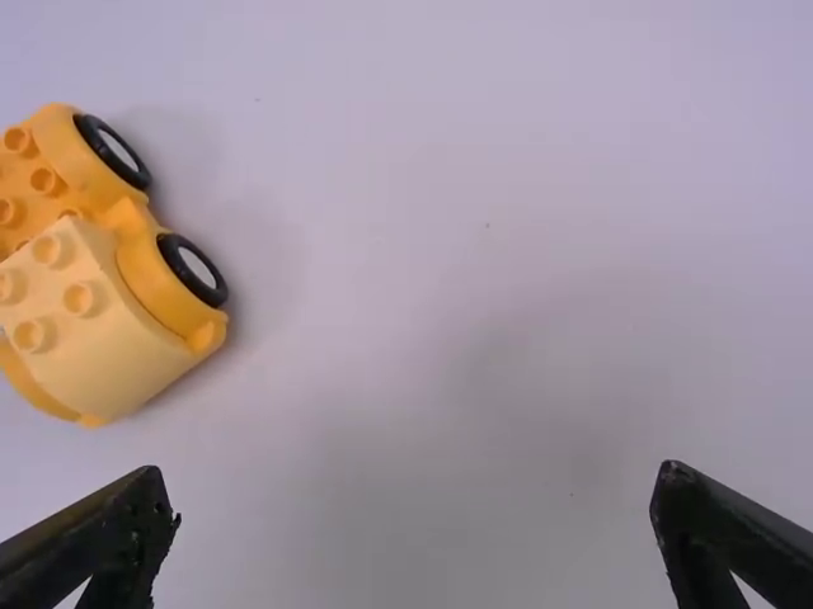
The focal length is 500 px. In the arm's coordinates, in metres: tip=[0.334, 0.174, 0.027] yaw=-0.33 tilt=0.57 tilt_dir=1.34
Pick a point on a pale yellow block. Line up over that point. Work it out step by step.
Pale yellow block: pixel (85, 339)
Going straight down, the gripper lands at: (424, 442)
Offset right in the image ~ -0.087 m
Offset up in the image ~ 0.032 m
Image right, in the arm's axes = (cos(yaw), sin(yaw)) = (cos(-0.33), sin(-0.33)) = (0.946, -0.324)
Image up, in the arm's axes = (-sin(yaw), cos(yaw)) = (0.324, 0.946)
Move = offset right * image right + offset up * image up = -0.087 * (0.946, -0.324) + 0.032 * (0.324, 0.946) = (-0.072, 0.058) m
Target = tip + move = (0.334, 0.174) + (-0.072, 0.058) = (0.262, 0.232) m
Distance to move = sqrt((-0.072)**2 + 0.058**2) = 0.092 m
Lined up before the move (within 0.02 m)? 0.092 >= 0.02, so no
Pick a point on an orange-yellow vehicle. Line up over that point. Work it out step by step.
Orange-yellow vehicle: pixel (111, 298)
Going straight down, the gripper lands at: (424, 442)
Offset right in the image ~ -0.080 m
Offset up in the image ~ 0.041 m
Image right, in the arm's axes = (cos(yaw), sin(yaw)) = (cos(-0.33), sin(-0.33)) = (0.946, -0.324)
Image up, in the arm's axes = (-sin(yaw), cos(yaw)) = (0.324, 0.946)
Move = offset right * image right + offset up * image up = -0.080 * (0.946, -0.324) + 0.041 * (0.324, 0.946) = (-0.062, 0.065) m
Target = tip + move = (0.334, 0.174) + (-0.062, 0.065) = (0.272, 0.239) m
Distance to move = sqrt((-0.062)**2 + 0.065**2) = 0.090 m
Lined up before the move (within 0.02 m)? 0.090 >= 0.02, so no
